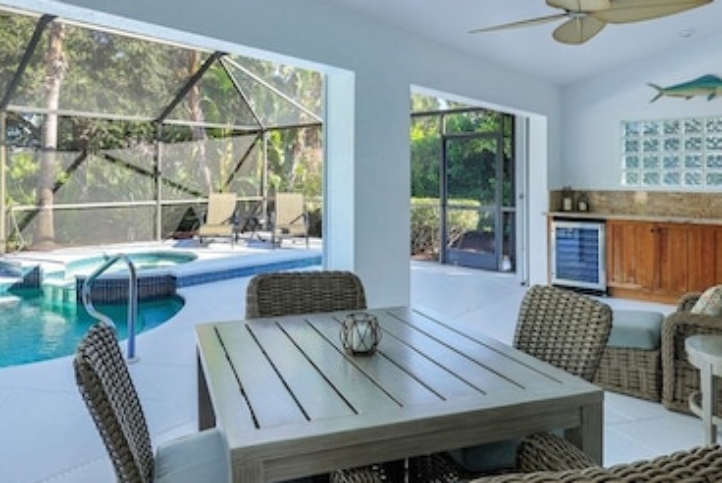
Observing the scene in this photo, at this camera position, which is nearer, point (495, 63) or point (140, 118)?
point (495, 63)

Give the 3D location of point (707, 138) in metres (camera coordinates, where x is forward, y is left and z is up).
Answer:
(6.27, -3.83, 1.19)

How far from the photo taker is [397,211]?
4.41 m

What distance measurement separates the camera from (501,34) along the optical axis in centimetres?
488

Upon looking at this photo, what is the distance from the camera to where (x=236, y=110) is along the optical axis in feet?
27.4

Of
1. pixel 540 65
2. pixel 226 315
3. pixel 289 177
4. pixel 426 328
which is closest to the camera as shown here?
pixel 426 328

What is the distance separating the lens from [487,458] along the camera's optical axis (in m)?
1.92

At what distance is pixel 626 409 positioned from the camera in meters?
3.40

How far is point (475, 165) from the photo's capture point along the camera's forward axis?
7.76 m

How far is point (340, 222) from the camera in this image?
4.13m

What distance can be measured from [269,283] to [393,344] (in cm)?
76

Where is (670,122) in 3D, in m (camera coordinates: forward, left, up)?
(6.45, -3.54, 1.41)

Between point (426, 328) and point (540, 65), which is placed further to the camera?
point (540, 65)

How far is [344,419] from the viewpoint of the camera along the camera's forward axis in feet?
4.68

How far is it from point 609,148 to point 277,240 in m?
4.92

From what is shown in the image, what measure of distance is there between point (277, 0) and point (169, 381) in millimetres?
2531

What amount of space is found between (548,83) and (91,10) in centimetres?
583

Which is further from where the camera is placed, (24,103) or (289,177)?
(289,177)

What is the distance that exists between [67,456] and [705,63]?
6.98 meters

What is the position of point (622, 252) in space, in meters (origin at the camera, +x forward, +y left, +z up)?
(6.36, -2.89, -0.07)

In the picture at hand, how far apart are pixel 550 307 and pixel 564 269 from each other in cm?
496

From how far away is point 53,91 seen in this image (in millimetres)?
6119

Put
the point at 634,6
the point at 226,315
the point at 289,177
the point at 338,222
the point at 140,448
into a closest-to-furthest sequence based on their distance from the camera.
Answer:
the point at 140,448 < the point at 634,6 < the point at 338,222 < the point at 226,315 < the point at 289,177
